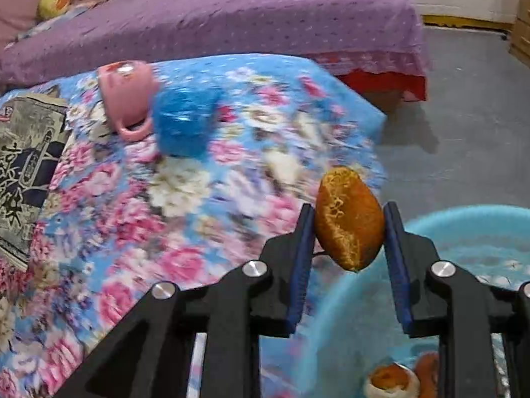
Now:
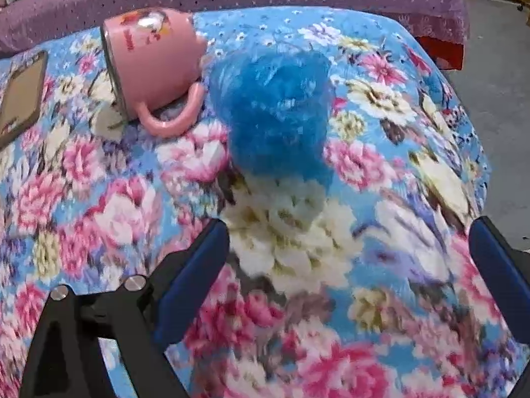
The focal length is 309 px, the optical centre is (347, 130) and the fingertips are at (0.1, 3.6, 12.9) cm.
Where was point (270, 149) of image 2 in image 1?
[176, 143]
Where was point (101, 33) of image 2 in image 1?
[97, 75]
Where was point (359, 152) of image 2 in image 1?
[230, 145]
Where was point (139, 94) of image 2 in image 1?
[118, 115]
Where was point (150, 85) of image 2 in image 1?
[125, 110]
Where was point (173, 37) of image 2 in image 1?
[138, 80]
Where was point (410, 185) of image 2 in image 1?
[254, 164]
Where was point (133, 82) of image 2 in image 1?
[114, 108]
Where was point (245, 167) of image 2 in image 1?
[165, 153]
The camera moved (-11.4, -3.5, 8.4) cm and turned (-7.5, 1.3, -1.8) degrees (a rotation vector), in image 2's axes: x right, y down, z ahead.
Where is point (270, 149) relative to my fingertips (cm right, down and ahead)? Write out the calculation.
Same point in image 1: (176, 143)
Lens distortion: too large to triangulate
Depth by eye: about 13.8 cm
Right of the camera = (x - centre x) * depth / focal length = (270 - 347) * 13.8 / 309 = -3.4 cm
Down from the camera = (y - centre y) * depth / focal length = (149 - 130) * 13.8 / 309 = 0.8 cm
From the fingertips = (right, down, depth) - fingertips = (-3.4, 0.8, 13.8) - (0.1, 3.6, 12.9) = (-3.5, -2.8, 0.9) cm
Between the fingers? no
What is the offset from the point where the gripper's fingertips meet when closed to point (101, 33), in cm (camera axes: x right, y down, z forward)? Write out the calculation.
Same point in image 1: (97, 75)
Lens distortion: too large to triangulate
Depth by eye: about 16.8 cm
Right of the camera: about -18.4 cm
Down from the camera: about -7.2 cm
From the fingertips = (right, down, depth) - fingertips = (-18.4, -7.2, 16.8) - (0.1, 3.6, 12.9) = (-18.5, -10.8, 3.9) cm
Between the fingers? no
